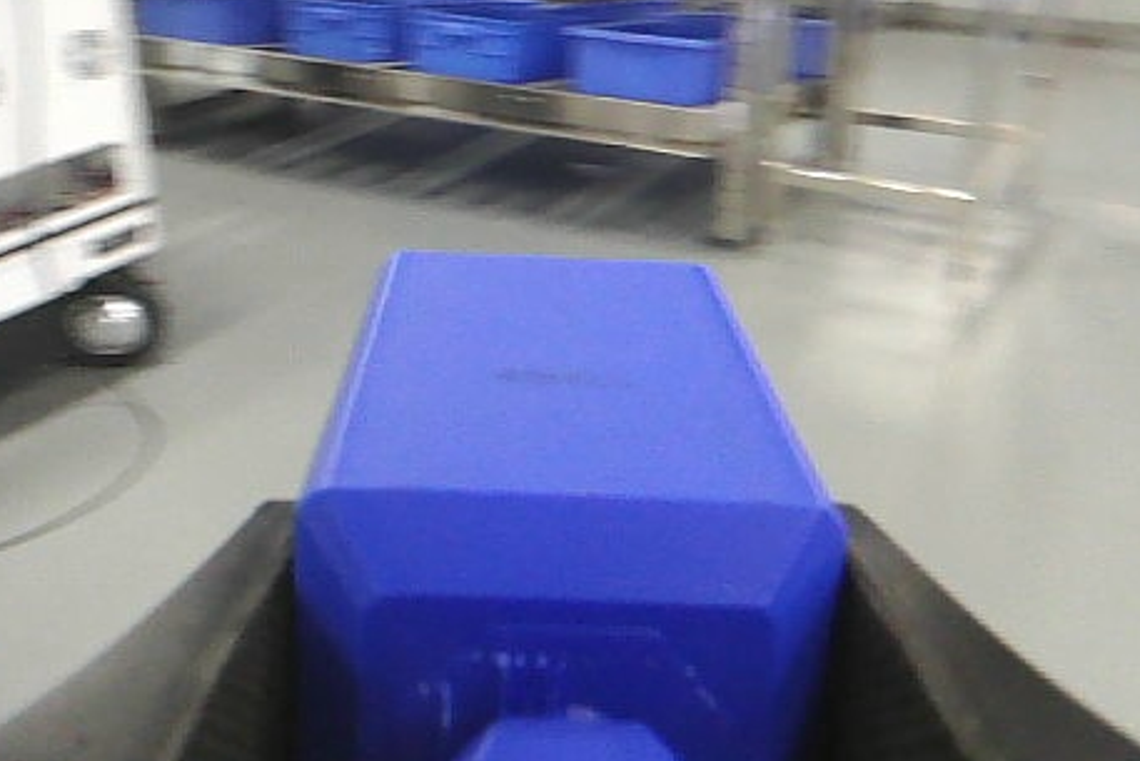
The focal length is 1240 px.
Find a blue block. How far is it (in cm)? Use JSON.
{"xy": [562, 477], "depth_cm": 11.1}
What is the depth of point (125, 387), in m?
2.372
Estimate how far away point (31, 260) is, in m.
2.208
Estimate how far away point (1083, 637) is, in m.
1.645
